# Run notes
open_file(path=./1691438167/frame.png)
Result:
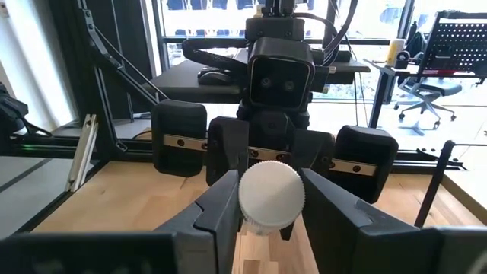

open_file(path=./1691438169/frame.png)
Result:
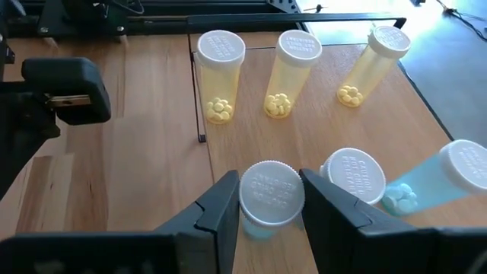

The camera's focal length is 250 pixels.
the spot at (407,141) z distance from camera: 19 cm
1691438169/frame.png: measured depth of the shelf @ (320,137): 18 cm
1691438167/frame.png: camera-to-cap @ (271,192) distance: 9 cm
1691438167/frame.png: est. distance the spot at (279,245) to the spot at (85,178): 38 cm
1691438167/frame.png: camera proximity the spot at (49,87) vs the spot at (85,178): the spot at (85,178)
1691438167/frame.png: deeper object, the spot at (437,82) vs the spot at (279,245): the spot at (437,82)
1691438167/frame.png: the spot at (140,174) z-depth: 48 cm
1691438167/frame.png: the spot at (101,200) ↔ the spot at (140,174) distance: 9 cm
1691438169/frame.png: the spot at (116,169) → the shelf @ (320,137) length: 24 cm
